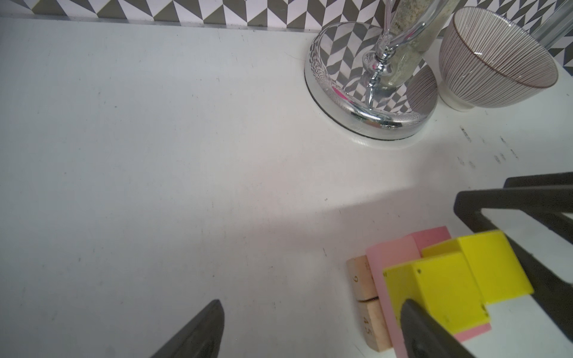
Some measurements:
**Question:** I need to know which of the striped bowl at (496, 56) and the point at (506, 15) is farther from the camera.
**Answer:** The point at (506, 15)

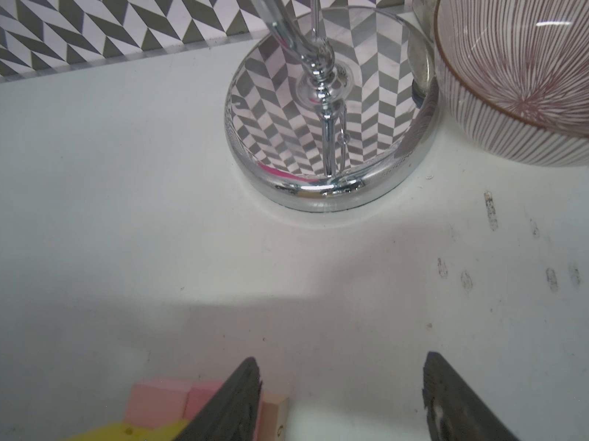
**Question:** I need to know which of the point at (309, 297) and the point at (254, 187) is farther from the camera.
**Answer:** The point at (254, 187)

